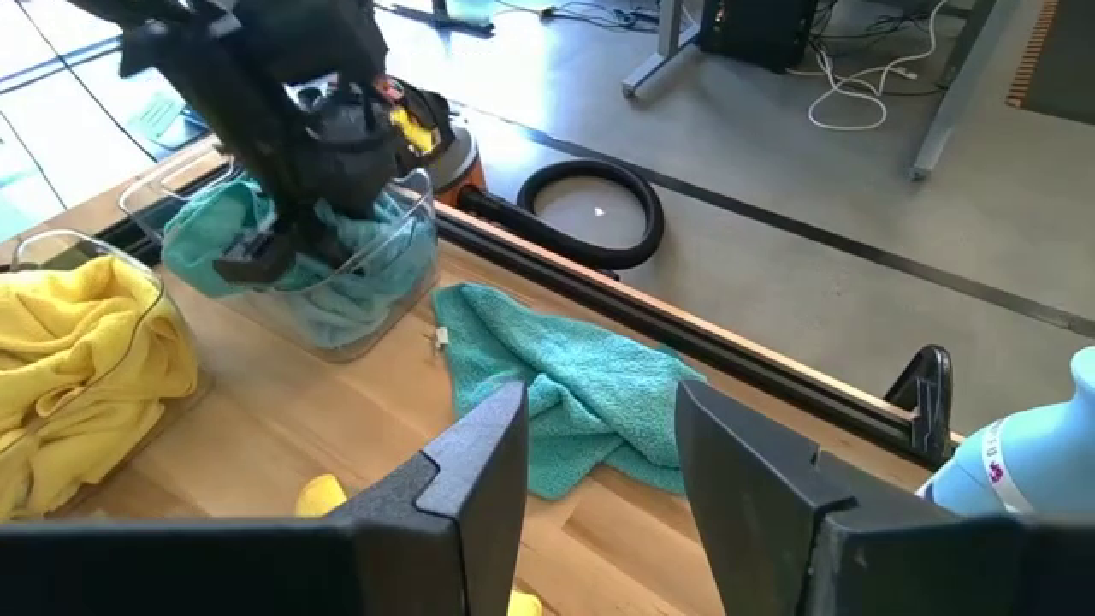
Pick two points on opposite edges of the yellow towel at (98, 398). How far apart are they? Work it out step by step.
Real span ≈ 17.8 cm
Opposite edges: (98, 259), (98, 479)
Span in pixels = 479 - 259 = 220 px
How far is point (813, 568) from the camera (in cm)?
6.0
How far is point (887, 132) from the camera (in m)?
2.248
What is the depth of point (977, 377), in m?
1.463
